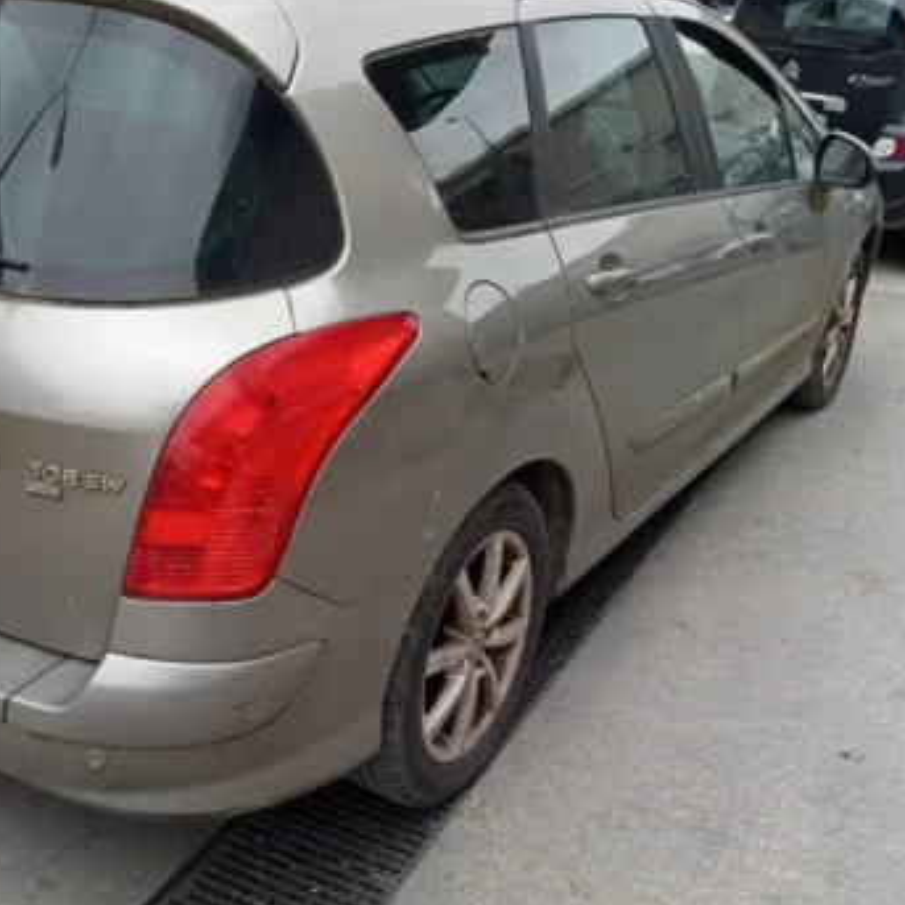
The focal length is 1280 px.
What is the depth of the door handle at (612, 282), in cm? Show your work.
Edges: (587, 286), (638, 279)
Real span ≈ 10.3 cm
Span in pixels = √((638 − 587)² + (286 − 279)²) = 51 px
Depth = focal length × real span ÷ span in pixels = 1280 × 10.3 ÷ 51 = 258.5 cm
